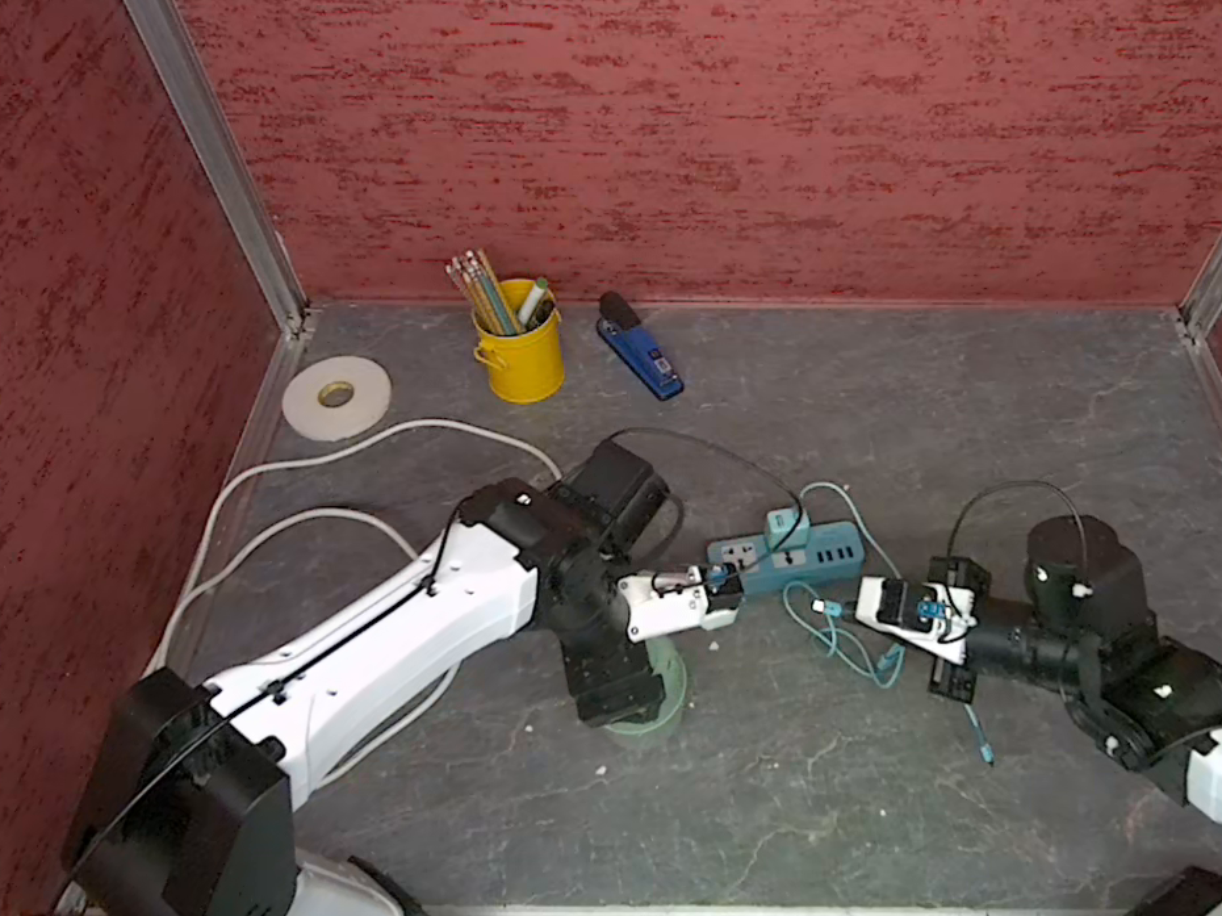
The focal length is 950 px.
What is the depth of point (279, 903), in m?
0.460
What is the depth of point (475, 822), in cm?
83.7
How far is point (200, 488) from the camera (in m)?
1.056
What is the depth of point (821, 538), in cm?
98.7
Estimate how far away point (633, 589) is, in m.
0.753
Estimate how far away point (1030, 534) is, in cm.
64.0
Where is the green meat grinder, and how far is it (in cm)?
(668, 663), 79.3 cm
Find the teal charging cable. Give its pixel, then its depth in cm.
(881, 666), 87.7 cm
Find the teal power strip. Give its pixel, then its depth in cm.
(827, 552), 97.1 cm
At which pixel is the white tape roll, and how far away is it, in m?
(327, 397), 1.132 m
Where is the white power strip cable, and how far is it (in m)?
(195, 595), 0.995 m
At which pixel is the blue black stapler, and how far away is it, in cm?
(616, 322), 117.6 cm
